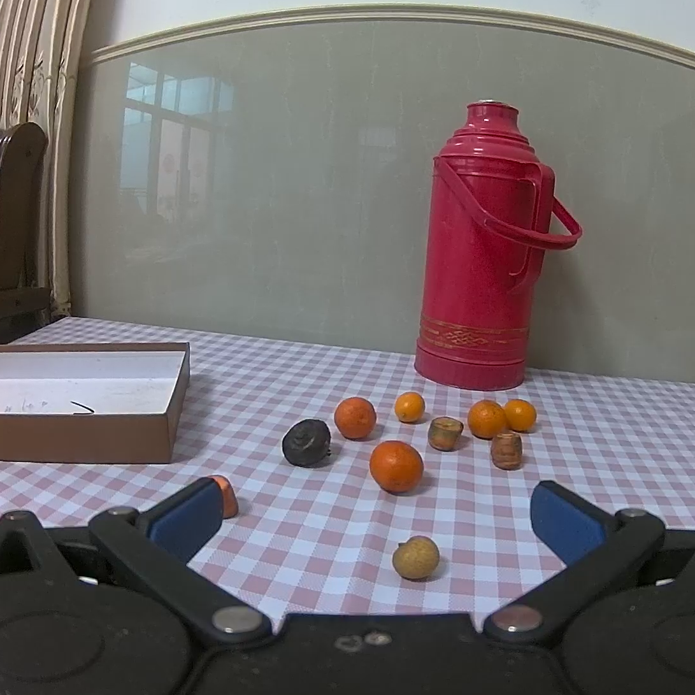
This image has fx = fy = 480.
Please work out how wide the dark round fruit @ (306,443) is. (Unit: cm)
4 centimetres

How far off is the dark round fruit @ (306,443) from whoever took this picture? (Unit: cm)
38 centimetres

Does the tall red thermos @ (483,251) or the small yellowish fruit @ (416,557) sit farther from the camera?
the tall red thermos

